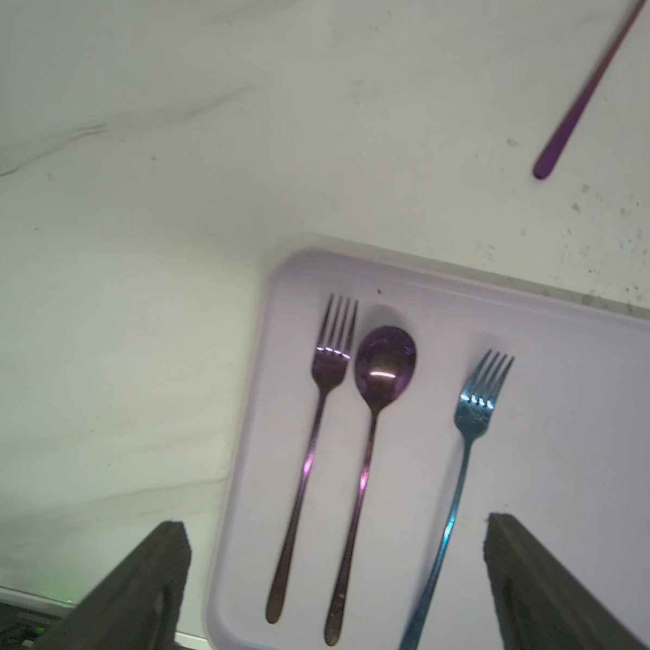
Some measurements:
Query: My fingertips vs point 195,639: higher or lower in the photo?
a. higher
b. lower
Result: a. higher
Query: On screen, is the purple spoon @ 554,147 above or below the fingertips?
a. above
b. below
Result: a. above
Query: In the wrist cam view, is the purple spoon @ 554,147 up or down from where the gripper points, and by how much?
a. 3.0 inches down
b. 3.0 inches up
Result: b. 3.0 inches up
